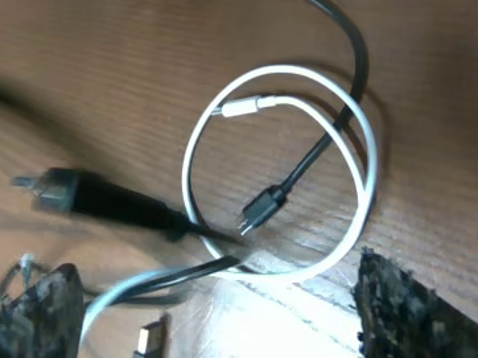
1. Tell me whether the small plug at (263, 206) is left or right of the end effector. Format: JSON
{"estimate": "right"}
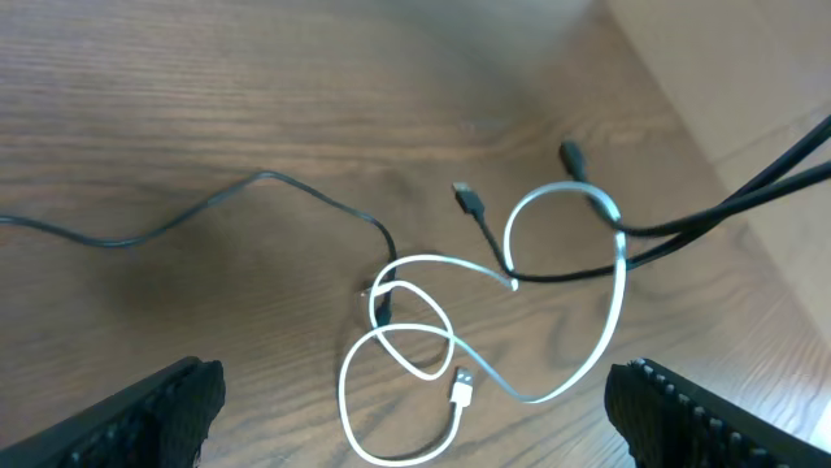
2. Tell me whether the small plug at (462, 384) is left or right of the end effector. Format: JSON
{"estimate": "right"}
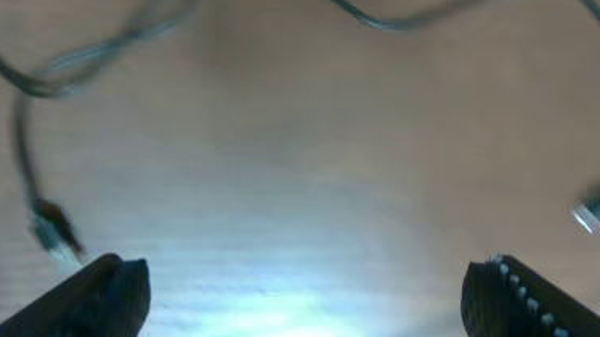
3. Tell me whether the small plug at (591, 211) is left or right of the end effector. Format: JSON
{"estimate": "right"}
